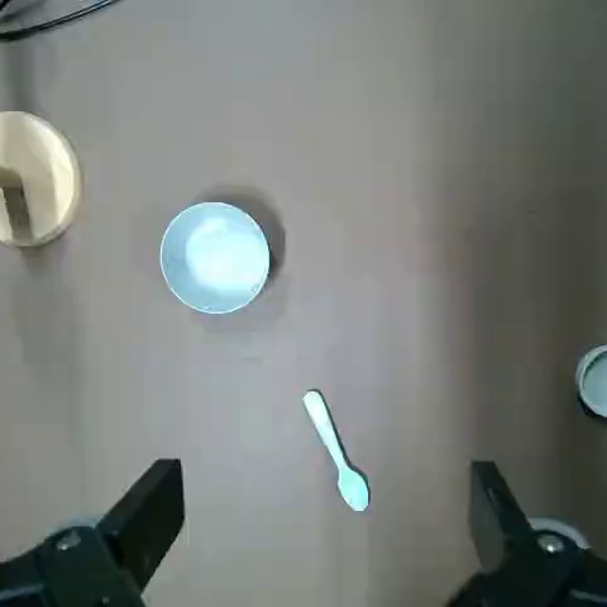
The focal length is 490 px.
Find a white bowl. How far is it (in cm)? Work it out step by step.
Pixel: (214, 258)
Endpoints: (215, 202), (215, 312)
Apparent span = 312 - 202 = 110 px
Physical span ≈ 12.1 cm
Distance = focal length * physical span / apparent span = 490 * 12.1 / 110 = 53.9 cm
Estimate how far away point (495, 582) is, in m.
0.078
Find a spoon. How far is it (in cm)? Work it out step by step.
Pixel: (350, 483)
Endpoints: (306, 394), (364, 509)
Apparent span = sqrt((364 - 306)^2 + (509 - 394)^2) = 129 px
Physical span ≈ 16.0 cm
Distance = focal length * physical span / apparent span = 490 * 16.0 / 129 = 60.8 cm
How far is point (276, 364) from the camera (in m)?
0.585
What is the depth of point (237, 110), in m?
0.547
